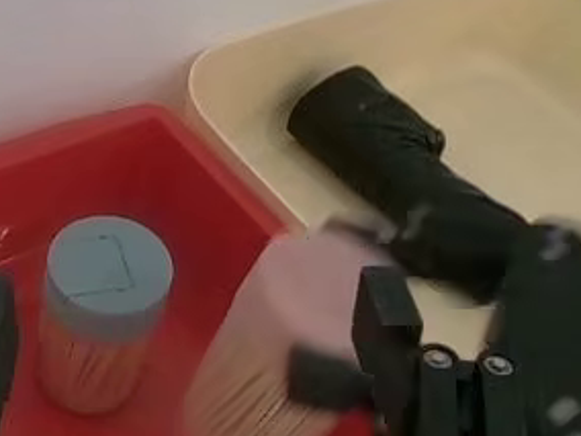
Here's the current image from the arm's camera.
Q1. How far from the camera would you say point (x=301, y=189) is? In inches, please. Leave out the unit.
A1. 19.5

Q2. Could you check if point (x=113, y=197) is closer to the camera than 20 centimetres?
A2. No.

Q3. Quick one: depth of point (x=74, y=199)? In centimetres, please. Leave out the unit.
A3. 39.6

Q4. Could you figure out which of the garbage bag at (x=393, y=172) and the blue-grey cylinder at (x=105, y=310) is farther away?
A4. garbage bag

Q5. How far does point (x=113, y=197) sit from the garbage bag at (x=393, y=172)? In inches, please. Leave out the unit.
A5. 6.5

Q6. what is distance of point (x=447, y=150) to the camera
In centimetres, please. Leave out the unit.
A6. 56.0

